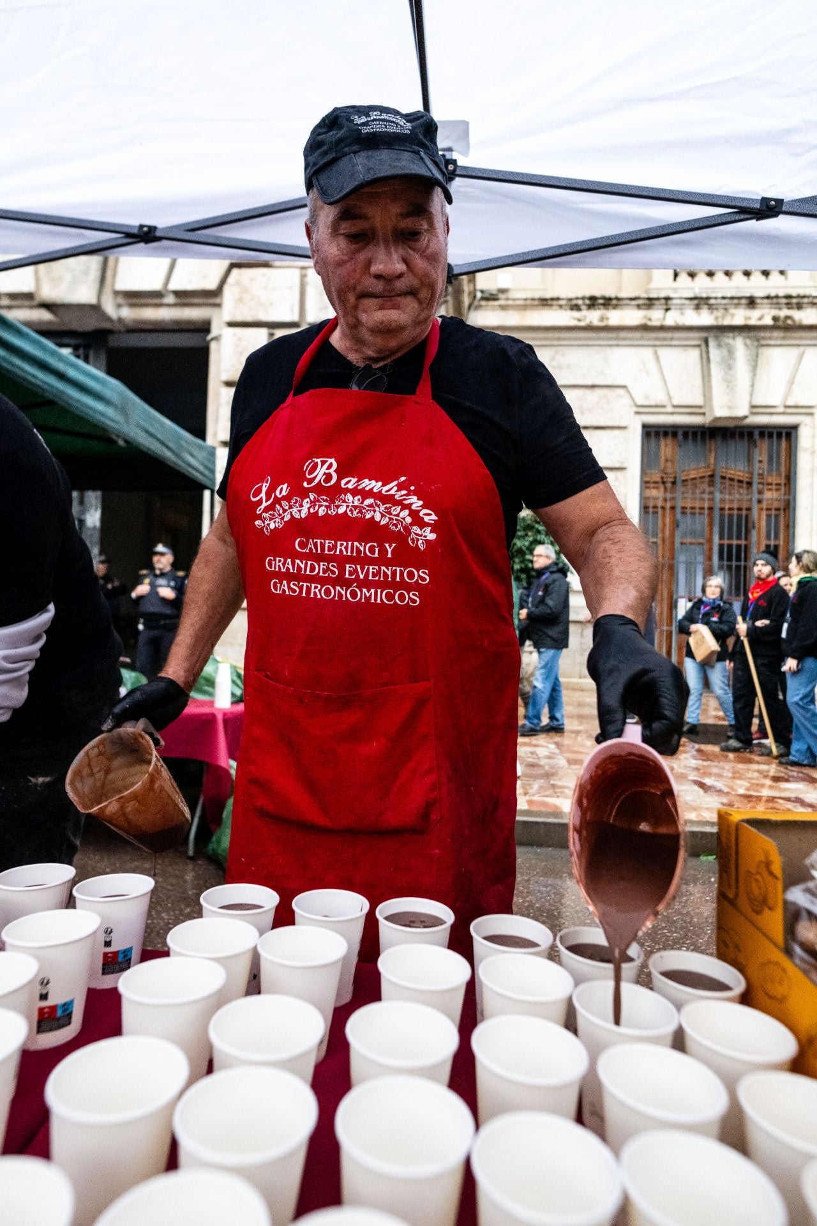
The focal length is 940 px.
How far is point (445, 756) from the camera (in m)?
1.12
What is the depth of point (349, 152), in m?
1.08
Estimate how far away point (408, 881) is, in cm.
111.8
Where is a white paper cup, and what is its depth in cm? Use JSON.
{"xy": [605, 1034], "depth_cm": 73.4}
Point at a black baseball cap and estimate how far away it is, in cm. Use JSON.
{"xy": [371, 150], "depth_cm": 107.2}
